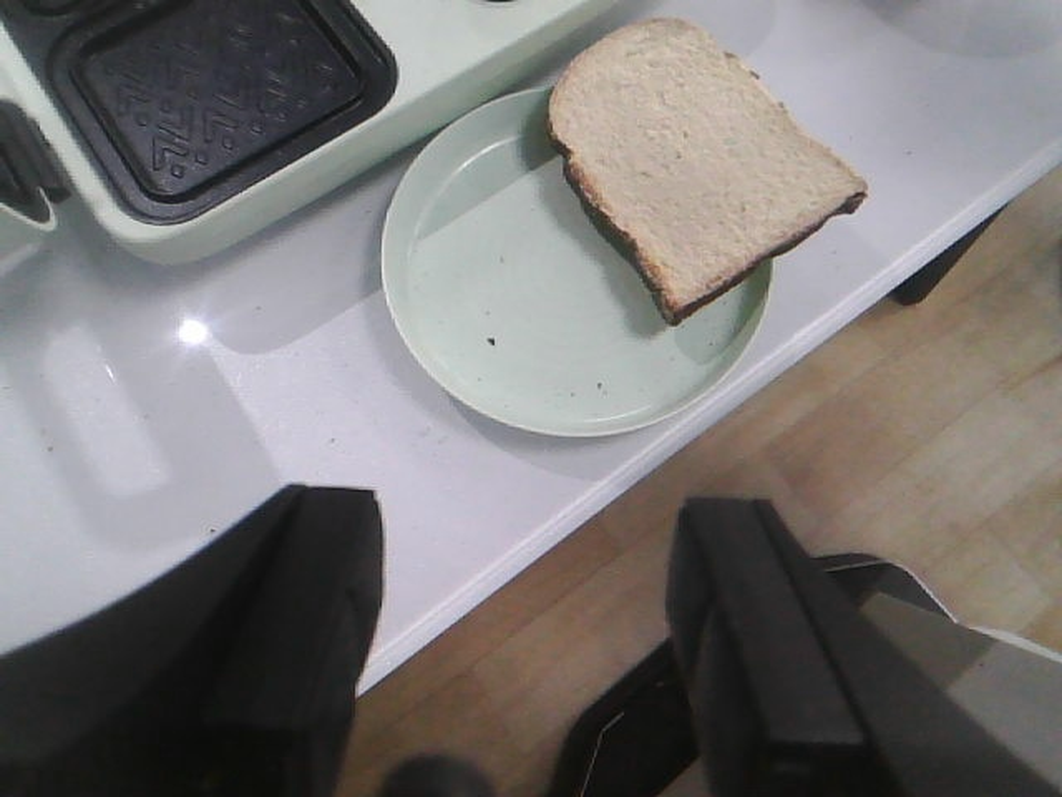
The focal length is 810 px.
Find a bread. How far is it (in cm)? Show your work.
Position in the image: (684, 156)
Endpoints: (596, 217), (768, 95)
Size in pixels = √((768 − 596)² + (217 − 95)²) = 211 px
Actual size ≈ 10.3 cm
Distance from the camera = focal length × actual size / size in pixels = 810 × 10.3 / 211 = 39.5 cm
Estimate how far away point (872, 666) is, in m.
0.080
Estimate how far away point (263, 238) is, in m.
0.413
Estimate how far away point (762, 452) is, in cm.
121.0
